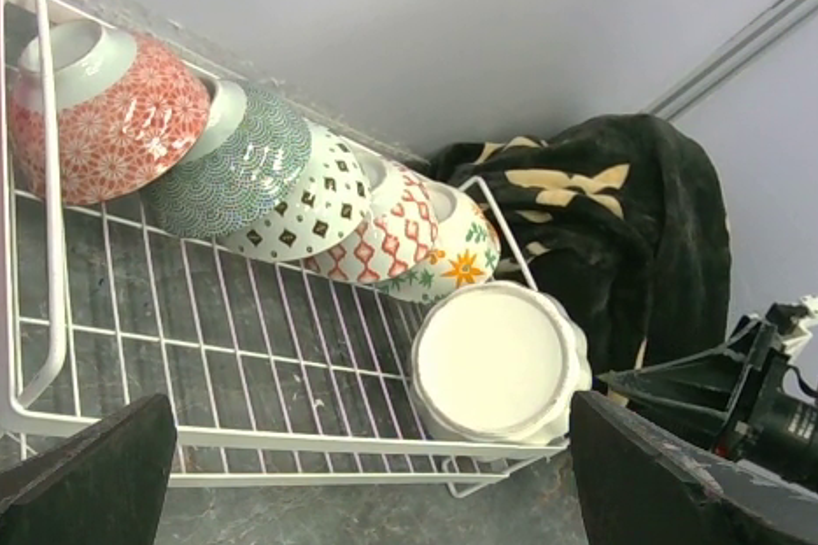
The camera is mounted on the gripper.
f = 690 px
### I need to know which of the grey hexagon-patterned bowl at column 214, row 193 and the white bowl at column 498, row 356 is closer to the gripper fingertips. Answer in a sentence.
Between the grey hexagon-patterned bowl at column 214, row 193 and the white bowl at column 498, row 356, my fingertips are closest to the grey hexagon-patterned bowl.

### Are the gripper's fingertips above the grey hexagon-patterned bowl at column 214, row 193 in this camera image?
No.

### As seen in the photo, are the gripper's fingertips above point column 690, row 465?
Yes.

